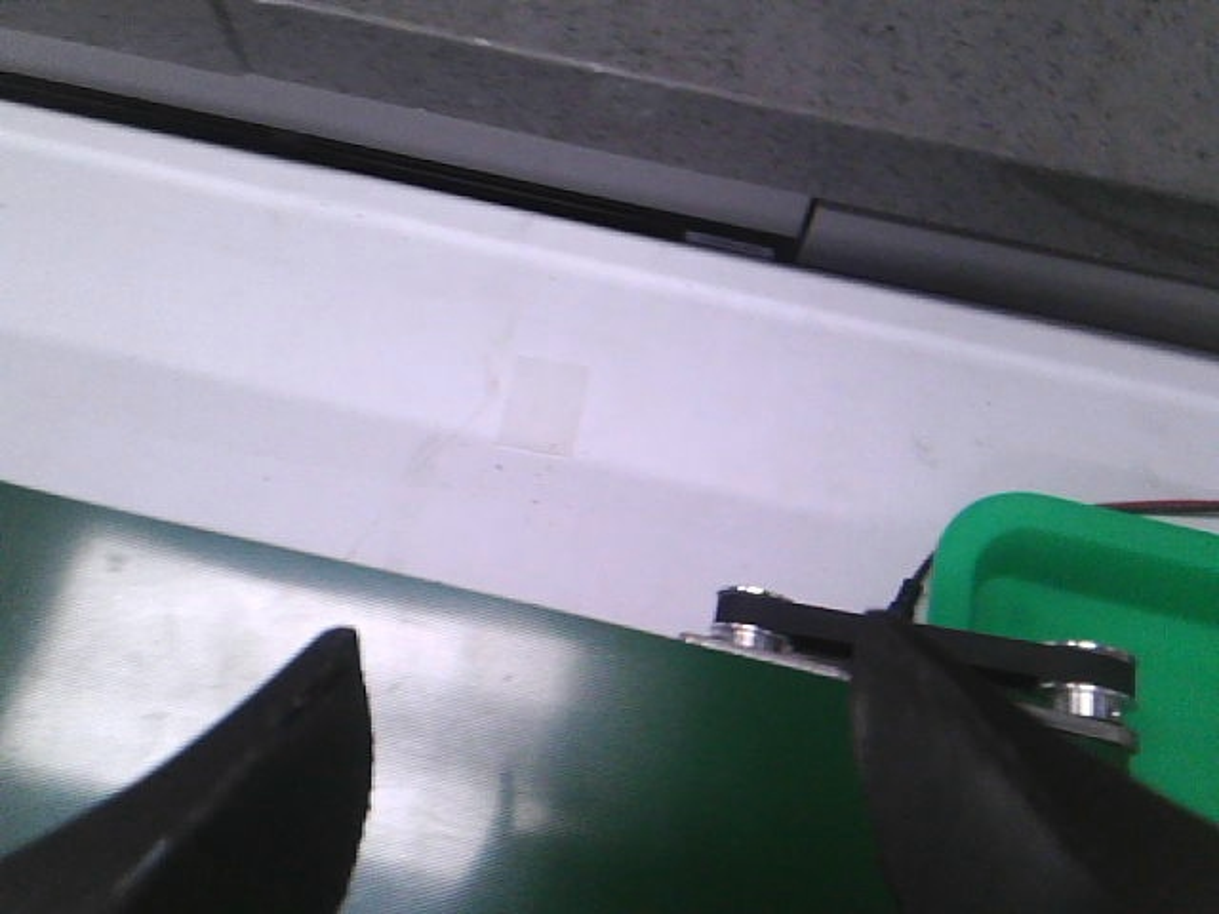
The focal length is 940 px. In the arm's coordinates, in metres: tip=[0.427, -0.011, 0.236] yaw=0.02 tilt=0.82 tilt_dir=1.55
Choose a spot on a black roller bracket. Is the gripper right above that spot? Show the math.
Black roller bracket: pixel (915, 636)
Spot straight below the gripper: (607, 804)
Error right in the picture: about 0.031 m
Error up in the picture: about 0.002 m
Picture right, in the arm's axes = (cos(yaw), sin(yaw)) = (cos(0.02), sin(0.02)) = (1.000, 0.020)
Picture up, in the arm's axes = (-sin(yaw), cos(yaw)) = (-0.020, 1.000)
Move = error right * picture right + error up * picture up = 0.031 * (1.000, 0.020) + 0.002 * (-0.020, 1.000) = (0.031, 0.003) m
Target = tip + move = (0.427, -0.011) + (0.031, 0.003) = (0.458, -0.008) m
Length of the move = sqrt(0.031^2 + 0.003^2) = 0.031 m
Lined up (within 0.02 m)? 0.031 >= 0.02, so no
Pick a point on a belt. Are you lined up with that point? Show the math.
Belt: pixel (479, 760)
Spot straight below the gripper: (607, 804)
Error right in the picture: about -0.034 m
Error up in the picture: about 0.012 m
Picture right, in the arm's axes = (cos(yaw), sin(yaw)) = (cos(0.02), sin(0.02)) = (1.000, 0.020)
Picture up, in the arm's axes = (-sin(yaw), cos(yaw)) = (-0.020, 1.000)
Move = error right * picture right + error up * picture up = -0.034 * (1.000, 0.020) + 0.012 * (-0.020, 1.000) = (-0.034, 0.011) m
Target = tip + move = (0.427, -0.011) + (-0.034, 0.011) = (0.393, 0.000) m
Length of the move = sqrt((-0.034)^2 + 0.011^2) = 0.036 m
Lined up (within 0.02 m)? 0.036 >= 0.02, so no
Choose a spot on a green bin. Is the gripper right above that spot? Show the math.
Green bin: pixel (1105, 572)
Spot straight below the gripper: (607, 804)
Error right in the picture: about 0.177 m
Error up in the picture: about 0.078 m
Picture right, in the arm's axes = (cos(yaw), sin(yaw)) = (cos(0.02), sin(0.02)) = (1.000, 0.020)
Picture up, in the arm's axes = (-sin(yaw), cos(yaw)) = (-0.020, 1.000)
Move = error right * picture right + error up * picture up = 0.177 * (1.000, 0.020) + 0.078 * (-0.020, 1.000) = (0.175, 0.082) m
Target = tip + move = (0.427, -0.011) + (0.175, 0.082) = (0.602, 0.071) m
Length of the move = sqrt(0.175^2 + 0.082^2) = 0.193 m
Lined up (within 0.02 m)? 0.193 >= 0.02, so no
